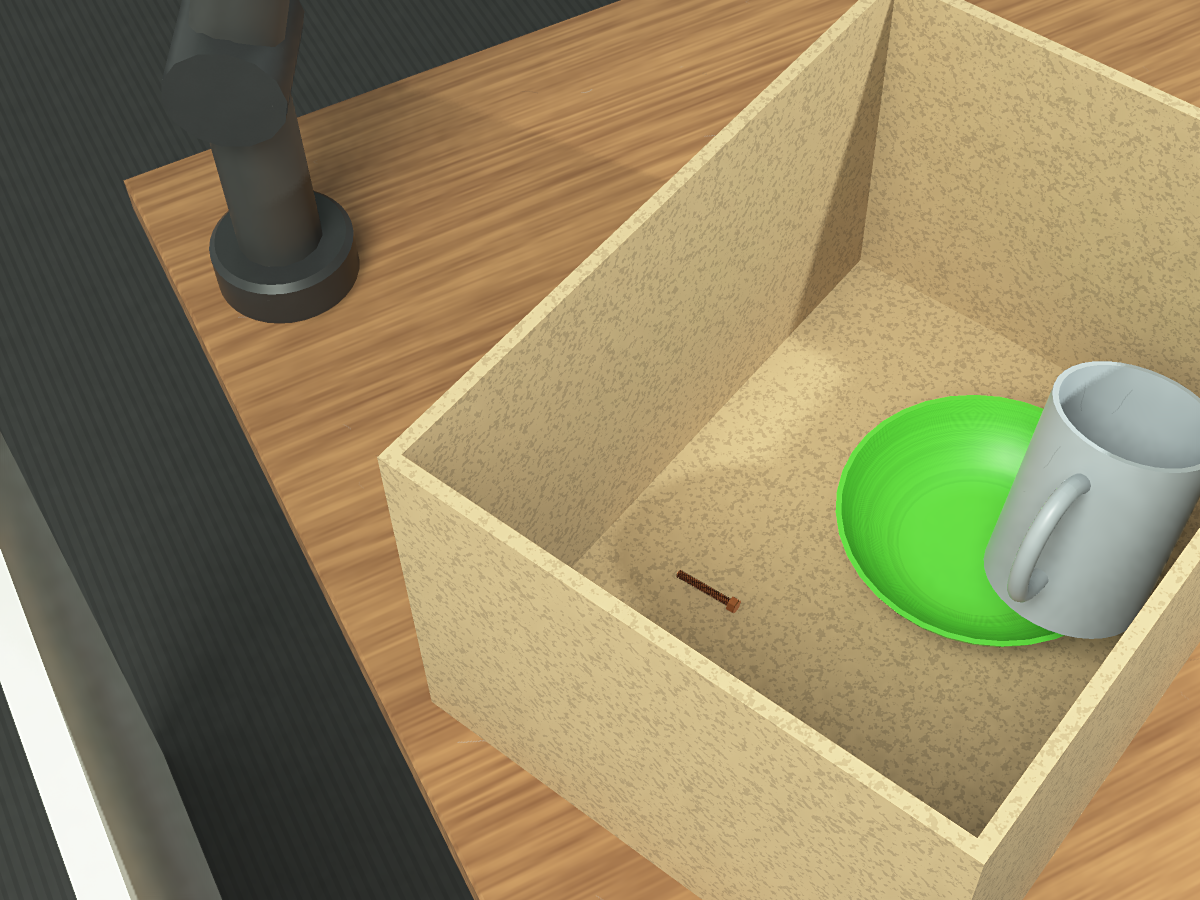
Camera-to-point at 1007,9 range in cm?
124.8cm
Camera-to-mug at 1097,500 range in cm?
83.2cm
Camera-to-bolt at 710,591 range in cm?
96.5cm
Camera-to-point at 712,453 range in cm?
102.7cm
